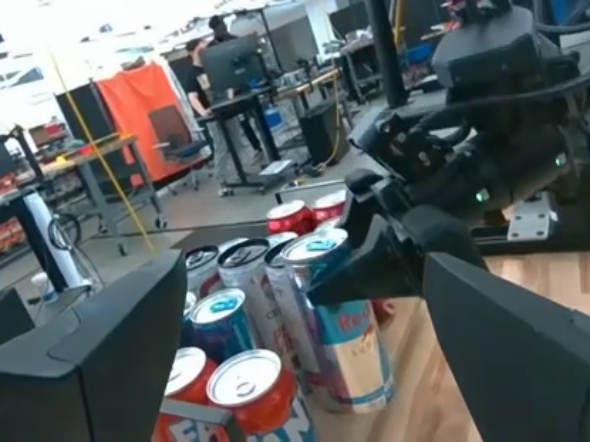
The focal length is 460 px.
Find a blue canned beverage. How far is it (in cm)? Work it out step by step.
Location: (223, 333)
Opposite edges: (195, 332), (247, 319)
Apparent size = sqrt((247 - 195)^2 + (332 - 319)^2) = 54 px
Real size: about 4.6 cm
Depth = focal length * real size / apparent size = 460 * 4.6 / 54 = 39.2 cm
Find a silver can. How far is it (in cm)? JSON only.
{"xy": [280, 277], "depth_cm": 38.8}
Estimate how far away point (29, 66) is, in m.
5.01
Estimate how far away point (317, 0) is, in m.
5.46
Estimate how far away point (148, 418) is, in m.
0.08
